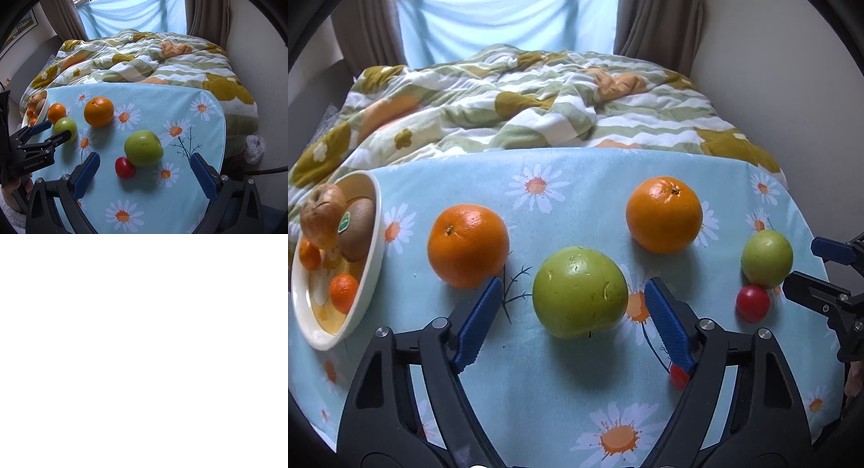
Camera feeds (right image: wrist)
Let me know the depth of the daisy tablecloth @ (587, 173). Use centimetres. About 20.6 centimetres
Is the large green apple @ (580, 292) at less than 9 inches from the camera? Yes
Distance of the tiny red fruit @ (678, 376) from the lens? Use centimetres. About 10.1 centimetres
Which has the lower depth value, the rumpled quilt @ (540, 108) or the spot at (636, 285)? The spot at (636, 285)
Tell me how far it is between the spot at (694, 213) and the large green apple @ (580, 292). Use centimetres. About 9.5 centimetres
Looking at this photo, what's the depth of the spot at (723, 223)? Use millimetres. About 184 millimetres
